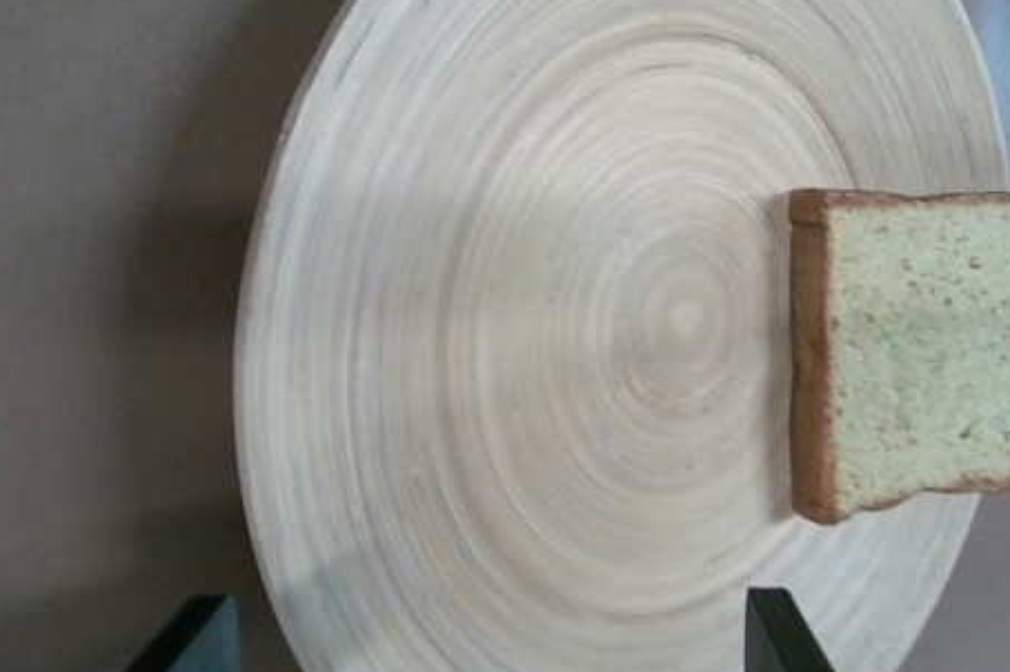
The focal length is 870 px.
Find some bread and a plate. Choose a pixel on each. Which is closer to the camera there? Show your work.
Bread: at (959, 323), depth ≈ 31.1 cm
Plate: at (664, 18), depth ≈ 25.5 cm
Compare the depths: 25.5 < 31.1
Closer: plate
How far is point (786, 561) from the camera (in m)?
0.311
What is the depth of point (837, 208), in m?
0.291
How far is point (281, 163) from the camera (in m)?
0.172
